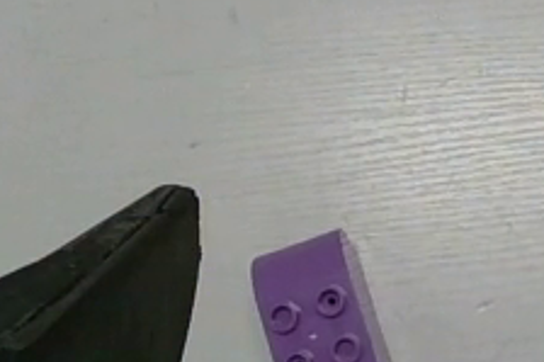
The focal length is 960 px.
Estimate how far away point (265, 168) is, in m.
0.356
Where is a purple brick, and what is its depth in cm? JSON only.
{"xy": [309, 285], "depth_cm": 30.5}
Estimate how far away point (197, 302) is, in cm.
34.7
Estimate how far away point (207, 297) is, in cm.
34.7
